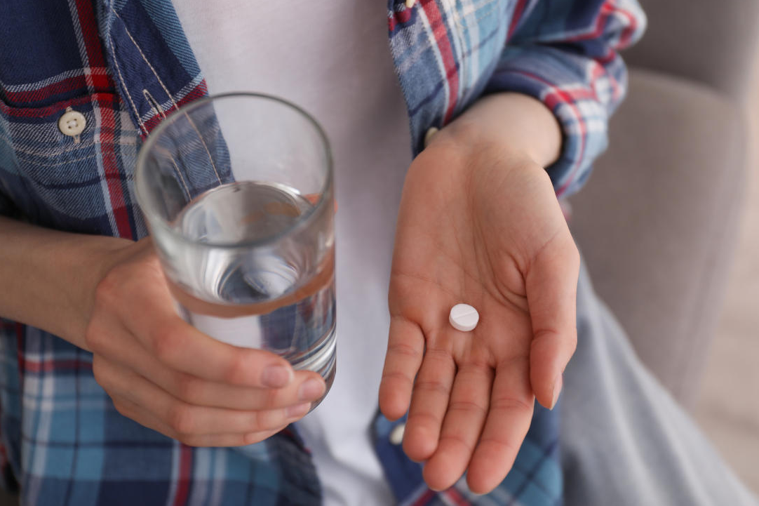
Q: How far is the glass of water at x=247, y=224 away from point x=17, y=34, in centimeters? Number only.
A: 14.8
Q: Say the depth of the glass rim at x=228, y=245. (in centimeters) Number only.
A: 36.1
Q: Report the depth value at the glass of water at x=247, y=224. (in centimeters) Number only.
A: 43.0
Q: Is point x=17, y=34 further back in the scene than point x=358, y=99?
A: No
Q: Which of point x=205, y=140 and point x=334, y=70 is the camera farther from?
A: point x=334, y=70
